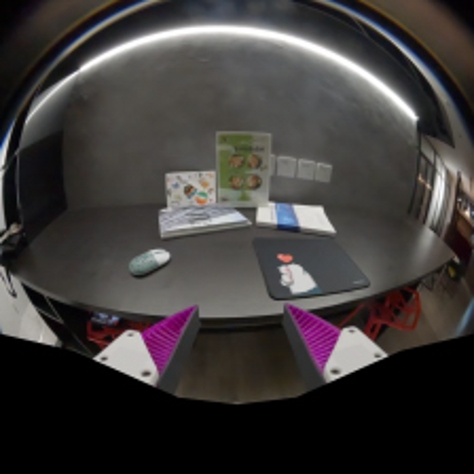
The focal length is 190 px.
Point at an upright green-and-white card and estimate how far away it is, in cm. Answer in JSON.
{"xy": [244, 168], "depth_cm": 69.6}
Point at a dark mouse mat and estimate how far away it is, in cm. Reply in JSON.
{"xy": [318, 263], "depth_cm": 46.4}
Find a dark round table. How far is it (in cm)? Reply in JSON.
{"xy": [106, 244], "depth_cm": 46.8}
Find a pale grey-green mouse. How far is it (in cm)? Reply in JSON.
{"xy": [149, 263], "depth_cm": 38.6}
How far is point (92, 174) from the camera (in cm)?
66.6
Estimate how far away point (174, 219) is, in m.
0.628
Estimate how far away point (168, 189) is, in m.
0.712
